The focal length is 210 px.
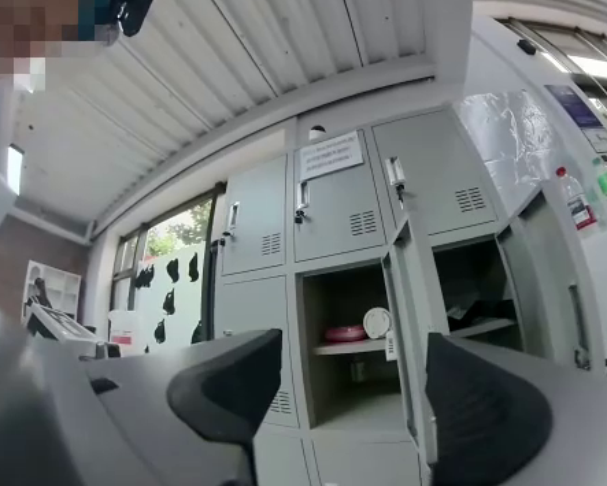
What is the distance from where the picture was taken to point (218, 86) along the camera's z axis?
1410mm

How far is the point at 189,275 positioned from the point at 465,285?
2193 millimetres

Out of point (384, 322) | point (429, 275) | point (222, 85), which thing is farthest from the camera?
point (222, 85)

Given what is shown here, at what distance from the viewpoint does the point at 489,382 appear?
41 mm

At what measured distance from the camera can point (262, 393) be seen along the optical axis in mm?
73

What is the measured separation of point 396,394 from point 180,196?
2.63 m

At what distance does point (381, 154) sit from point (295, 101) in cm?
118.9

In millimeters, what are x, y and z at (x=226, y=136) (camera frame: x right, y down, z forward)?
(-691, -897, 1669)

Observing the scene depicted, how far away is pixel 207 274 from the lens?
1768 millimetres

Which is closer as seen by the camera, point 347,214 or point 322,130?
point 347,214

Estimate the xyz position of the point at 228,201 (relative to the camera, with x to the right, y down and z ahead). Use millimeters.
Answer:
(-301, -158, 816)

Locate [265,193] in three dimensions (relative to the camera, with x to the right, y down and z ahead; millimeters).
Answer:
(-139, -173, 733)

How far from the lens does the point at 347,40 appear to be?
1047mm

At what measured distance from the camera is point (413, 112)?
0.55 meters

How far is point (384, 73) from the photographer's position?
1.11 m

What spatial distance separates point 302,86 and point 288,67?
0.633ft

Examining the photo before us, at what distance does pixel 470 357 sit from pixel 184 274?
236.6 centimetres

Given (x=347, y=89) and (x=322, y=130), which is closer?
(x=322, y=130)

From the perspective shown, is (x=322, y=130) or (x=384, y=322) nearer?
(x=384, y=322)

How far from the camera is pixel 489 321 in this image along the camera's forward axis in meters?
0.37

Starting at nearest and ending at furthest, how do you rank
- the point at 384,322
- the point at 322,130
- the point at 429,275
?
1. the point at 429,275
2. the point at 384,322
3. the point at 322,130

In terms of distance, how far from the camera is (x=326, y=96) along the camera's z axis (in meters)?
1.32

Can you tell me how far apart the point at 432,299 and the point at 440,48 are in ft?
5.14
